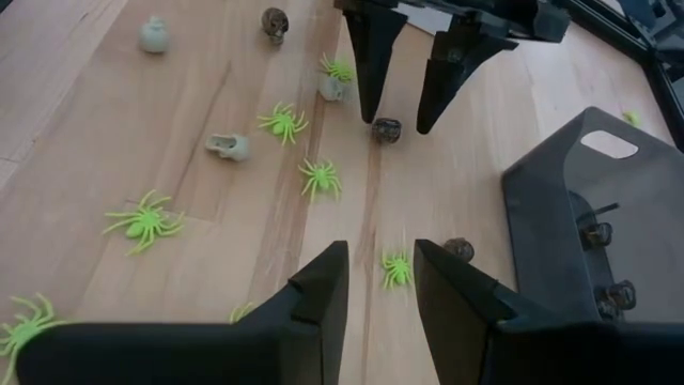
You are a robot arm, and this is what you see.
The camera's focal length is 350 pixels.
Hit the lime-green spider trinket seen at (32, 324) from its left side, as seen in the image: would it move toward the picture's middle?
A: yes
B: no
A
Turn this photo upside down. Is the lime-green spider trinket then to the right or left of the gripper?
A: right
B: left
A
